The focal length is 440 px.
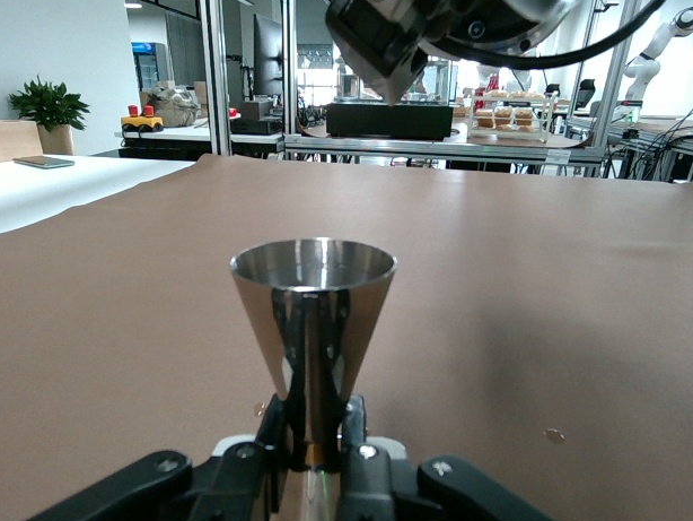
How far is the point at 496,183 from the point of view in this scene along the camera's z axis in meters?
0.95

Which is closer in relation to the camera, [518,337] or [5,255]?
[518,337]

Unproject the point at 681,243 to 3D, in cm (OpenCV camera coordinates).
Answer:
(46.2, -2.3, 60.1)

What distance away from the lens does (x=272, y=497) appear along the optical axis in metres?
0.12

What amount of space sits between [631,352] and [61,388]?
16.63 inches

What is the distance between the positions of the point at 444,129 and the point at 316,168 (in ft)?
2.77

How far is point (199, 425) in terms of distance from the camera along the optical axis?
259mm

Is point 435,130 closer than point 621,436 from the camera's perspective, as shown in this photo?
No

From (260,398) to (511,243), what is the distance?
1.396 ft

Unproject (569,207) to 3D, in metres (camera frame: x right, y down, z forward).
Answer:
(0.395, -0.094, 0.776)

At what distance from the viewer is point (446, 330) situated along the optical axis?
37.1cm

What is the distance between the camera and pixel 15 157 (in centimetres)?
114.6

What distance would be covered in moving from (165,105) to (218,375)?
1.91 m

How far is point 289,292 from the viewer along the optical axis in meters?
0.11

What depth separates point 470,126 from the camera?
1932 millimetres

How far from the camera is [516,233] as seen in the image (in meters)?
0.63

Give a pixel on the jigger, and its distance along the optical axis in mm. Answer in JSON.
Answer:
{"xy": [313, 311], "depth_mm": 113}

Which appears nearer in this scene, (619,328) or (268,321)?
(268,321)
